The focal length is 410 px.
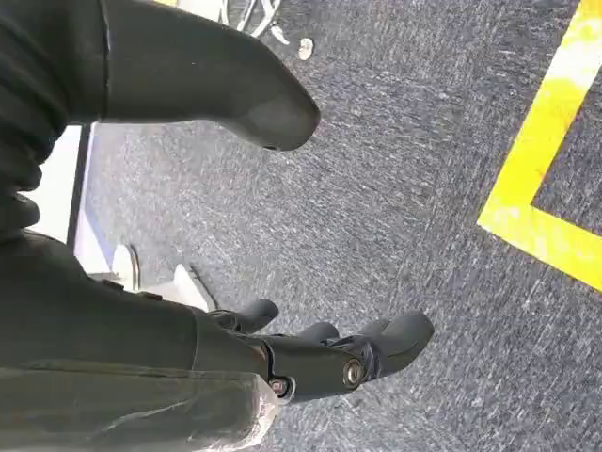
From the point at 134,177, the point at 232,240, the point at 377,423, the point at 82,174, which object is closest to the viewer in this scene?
the point at 377,423

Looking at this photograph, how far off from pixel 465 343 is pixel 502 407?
0.094m

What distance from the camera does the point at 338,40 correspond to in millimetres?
776

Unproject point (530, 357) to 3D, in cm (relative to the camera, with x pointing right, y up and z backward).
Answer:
(29.7, -17.0, -50.9)

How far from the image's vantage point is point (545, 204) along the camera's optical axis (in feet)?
1.628

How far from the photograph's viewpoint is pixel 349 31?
753mm

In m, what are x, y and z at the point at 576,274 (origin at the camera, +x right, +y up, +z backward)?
(0.331, -0.058, -0.469)

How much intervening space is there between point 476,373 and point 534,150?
12.48 inches

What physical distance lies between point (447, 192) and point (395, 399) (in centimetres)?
35.2

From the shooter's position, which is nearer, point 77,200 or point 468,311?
point 468,311

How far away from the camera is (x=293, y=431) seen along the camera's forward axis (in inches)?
34.51

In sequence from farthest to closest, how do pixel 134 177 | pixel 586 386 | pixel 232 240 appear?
pixel 134 177 > pixel 232 240 > pixel 586 386

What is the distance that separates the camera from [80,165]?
88.59 inches

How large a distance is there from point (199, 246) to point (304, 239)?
0.479 metres

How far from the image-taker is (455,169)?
1.940 ft

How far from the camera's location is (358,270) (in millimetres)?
740

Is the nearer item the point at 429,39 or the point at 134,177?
the point at 429,39

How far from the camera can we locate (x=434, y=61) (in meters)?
0.618

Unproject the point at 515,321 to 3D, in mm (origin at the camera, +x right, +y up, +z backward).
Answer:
(286, -127, -524)

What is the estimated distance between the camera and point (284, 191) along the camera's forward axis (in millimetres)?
908

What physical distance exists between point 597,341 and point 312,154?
574 millimetres

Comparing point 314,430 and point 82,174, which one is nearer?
point 314,430

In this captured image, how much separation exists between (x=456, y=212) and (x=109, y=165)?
1.740 m
